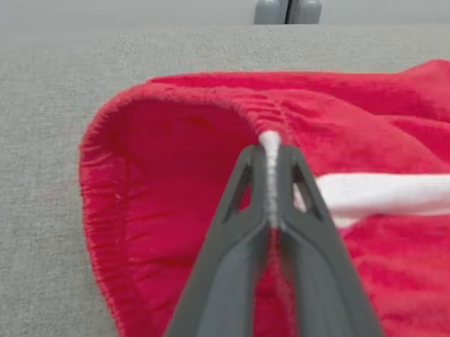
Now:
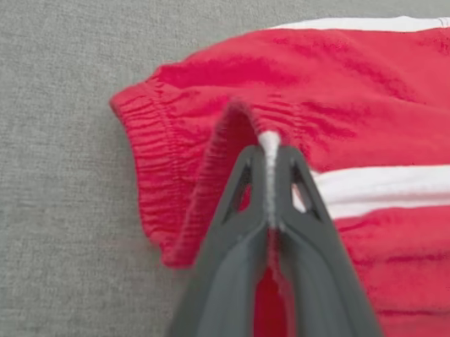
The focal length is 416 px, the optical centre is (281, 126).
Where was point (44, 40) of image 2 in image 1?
[17, 286]
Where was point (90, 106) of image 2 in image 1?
out of view
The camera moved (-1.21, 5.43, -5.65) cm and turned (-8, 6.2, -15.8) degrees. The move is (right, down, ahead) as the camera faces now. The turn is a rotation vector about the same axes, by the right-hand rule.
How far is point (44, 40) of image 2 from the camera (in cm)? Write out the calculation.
Same point in image 1: (17, 286)
Lens distortion: too large to triangulate
Estimated depth ≈ 21.5 cm
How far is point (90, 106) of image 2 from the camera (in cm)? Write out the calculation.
Same point in image 1: out of view, so can't triangulate
Estimated depth ≈ 20.3 cm
